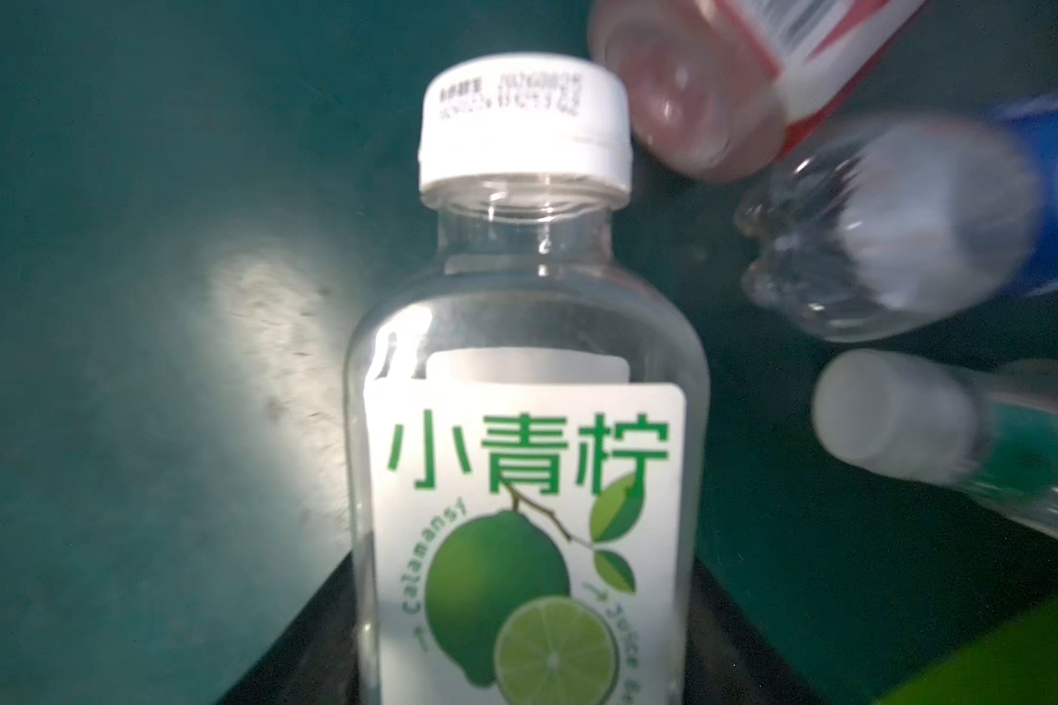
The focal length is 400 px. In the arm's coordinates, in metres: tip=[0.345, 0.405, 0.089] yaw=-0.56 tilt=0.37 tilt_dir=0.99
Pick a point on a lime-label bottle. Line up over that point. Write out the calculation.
Lime-label bottle: pixel (538, 471)
Where the gripper would land: (502, 552)
Offset right in the picture ≈ 0.005 m
Offset up in the picture ≈ 0.035 m
Picture right, in the arm's axes = (cos(yaw), sin(yaw)) = (cos(-0.56), sin(-0.56)) = (0.847, -0.531)
Picture up, in the arm's axes = (-sin(yaw), cos(yaw)) = (0.531, 0.847)
Move = offset right × picture right + offset up × picture up = 0.005 × (0.847, -0.531) + 0.035 × (0.531, 0.847) = (0.023, 0.027) m
Target = tip + move = (0.345, 0.405) + (0.023, 0.027) = (0.368, 0.432) m
Distance to move = √(0.023² + 0.027²) = 0.035 m
Lined up before the move (within 0.02 m)? 0.035 ≥ 0.02, so no
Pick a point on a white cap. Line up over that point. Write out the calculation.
White cap: pixel (519, 113)
Where the gripper would land: (502, 552)
Offset right in the picture ≈ 0.003 m
Offset up in the picture ≈ 0.084 m
Picture right, in the arm's axes = (cos(yaw), sin(yaw)) = (cos(-0.56), sin(-0.56)) = (0.847, -0.531)
Picture up, in the arm's axes = (-sin(yaw), cos(yaw)) = (0.531, 0.847)
Move = offset right × picture right + offset up × picture up = 0.003 × (0.847, -0.531) + 0.084 × (0.531, 0.847) = (0.047, 0.070) m
Target = tip + move = (0.345, 0.405) + (0.047, 0.070) = (0.392, 0.475) m
Distance to move = √(0.047² + 0.070²) = 0.084 m
Lined up before the move (within 0.02 m)? 0.084 ≥ 0.02, so no
